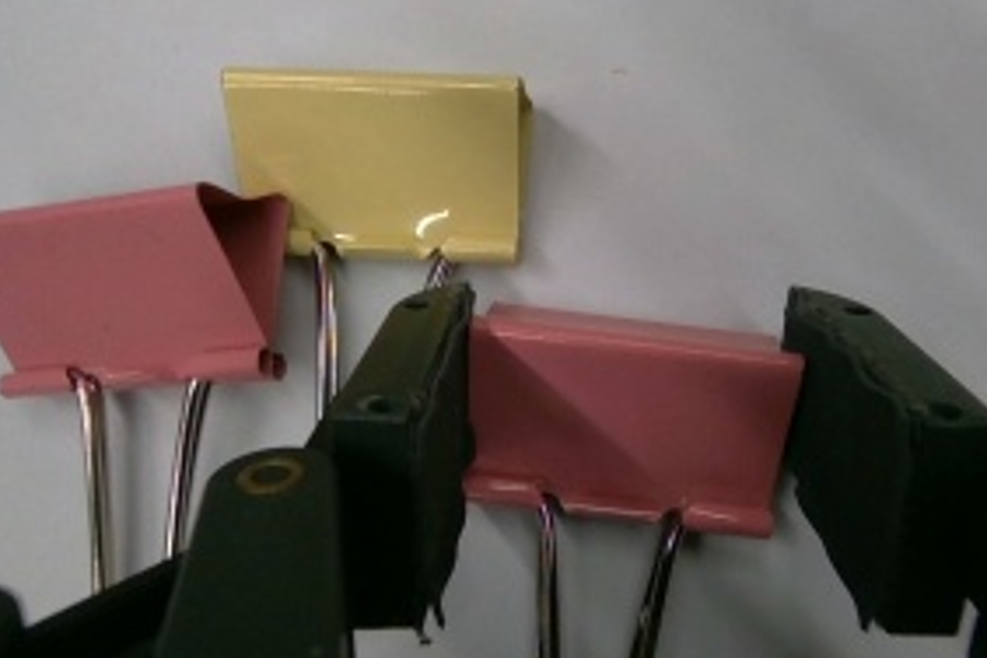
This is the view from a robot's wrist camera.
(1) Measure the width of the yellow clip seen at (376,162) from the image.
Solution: Roughly 2.6 centimeters
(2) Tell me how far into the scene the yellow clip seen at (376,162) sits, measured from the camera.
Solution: Roughly 10.7 centimeters
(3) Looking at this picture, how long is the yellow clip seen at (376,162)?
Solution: Roughly 4.1 centimeters
